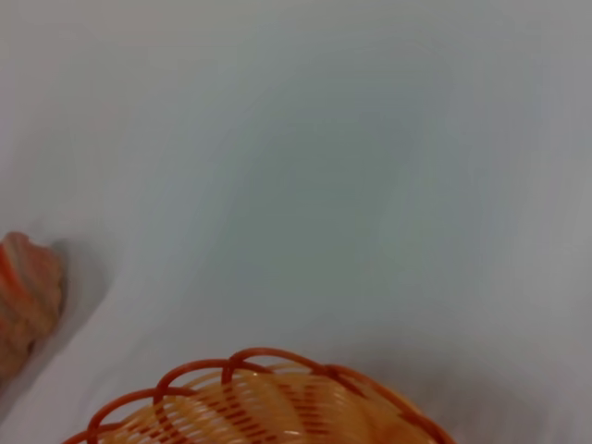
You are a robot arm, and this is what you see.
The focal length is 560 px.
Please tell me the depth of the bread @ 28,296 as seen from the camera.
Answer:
approximately 283 millimetres
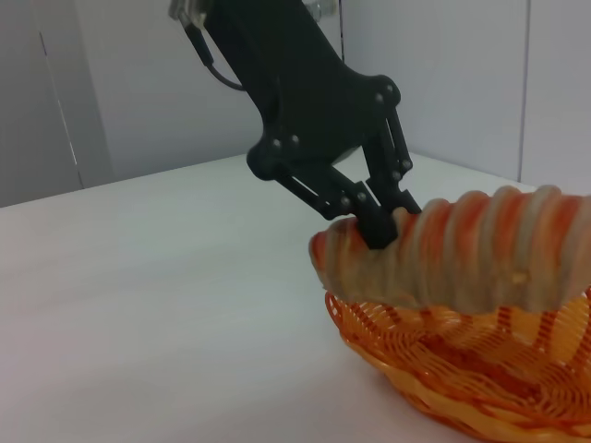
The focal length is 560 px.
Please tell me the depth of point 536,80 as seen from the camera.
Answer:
approximately 609 millimetres
